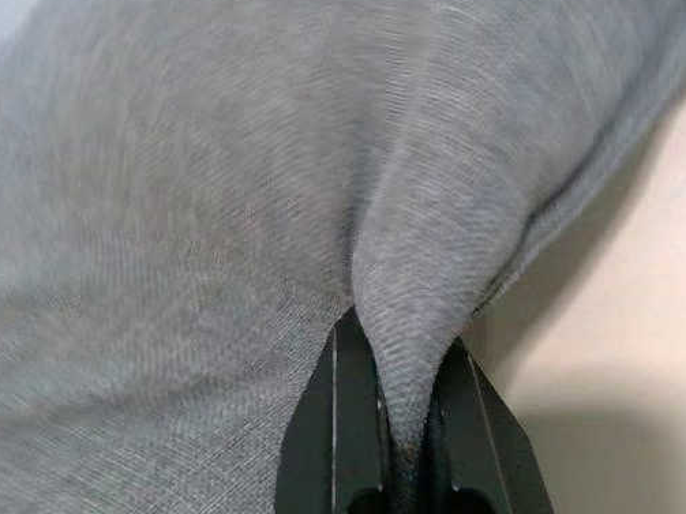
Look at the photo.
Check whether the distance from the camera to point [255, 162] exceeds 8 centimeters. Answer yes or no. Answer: Yes.
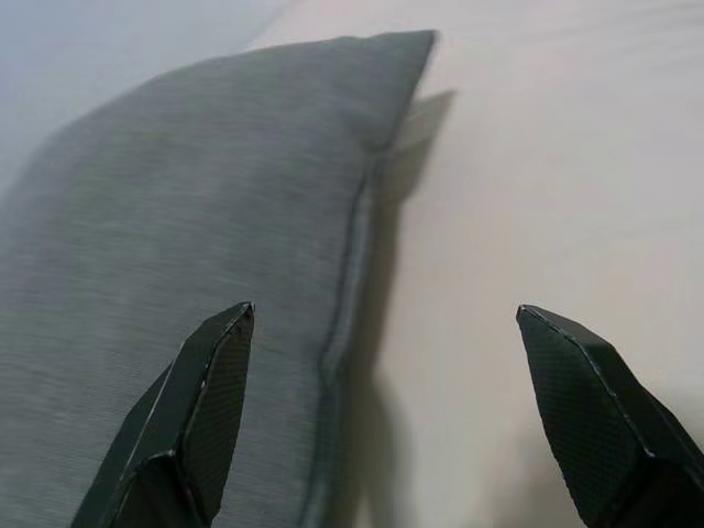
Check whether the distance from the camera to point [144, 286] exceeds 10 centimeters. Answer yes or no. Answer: Yes.
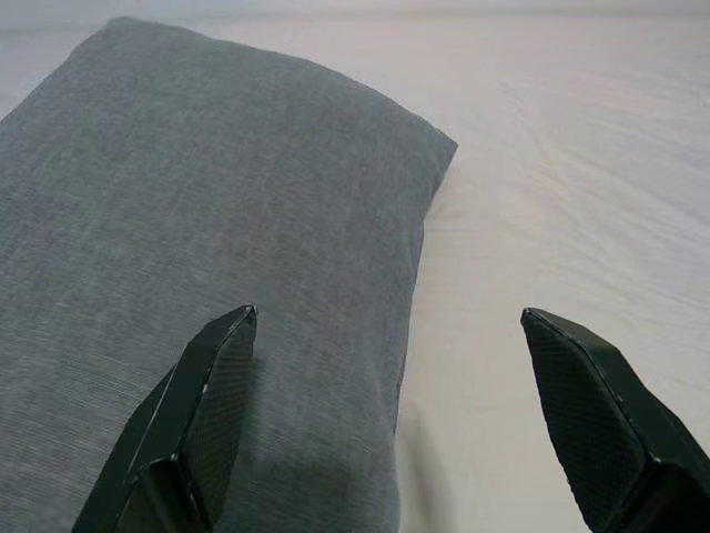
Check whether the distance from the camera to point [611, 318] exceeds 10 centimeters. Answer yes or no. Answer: Yes.
